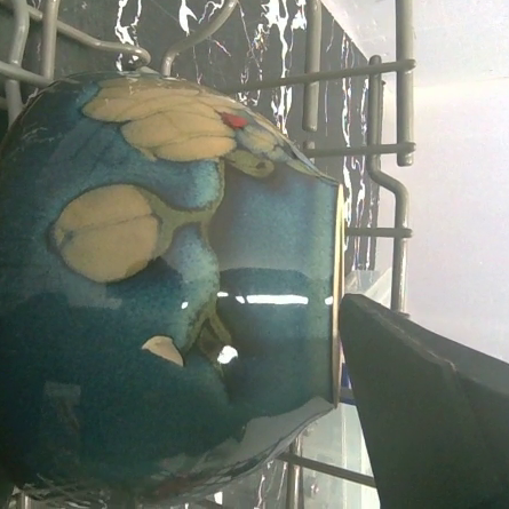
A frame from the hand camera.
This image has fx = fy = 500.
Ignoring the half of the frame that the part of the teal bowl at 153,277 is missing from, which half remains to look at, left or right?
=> left
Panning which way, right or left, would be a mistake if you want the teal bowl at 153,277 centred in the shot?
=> right
